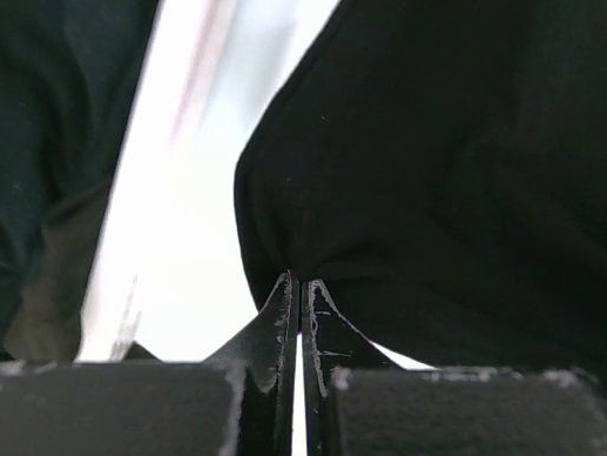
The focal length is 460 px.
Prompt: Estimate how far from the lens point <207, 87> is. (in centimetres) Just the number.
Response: 22.5

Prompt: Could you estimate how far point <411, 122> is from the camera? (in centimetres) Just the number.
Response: 21.3

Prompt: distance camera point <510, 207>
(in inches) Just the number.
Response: 8.2

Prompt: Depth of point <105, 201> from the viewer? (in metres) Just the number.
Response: 0.139

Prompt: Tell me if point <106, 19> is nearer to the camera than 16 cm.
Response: yes

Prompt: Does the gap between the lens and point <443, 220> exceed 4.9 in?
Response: yes

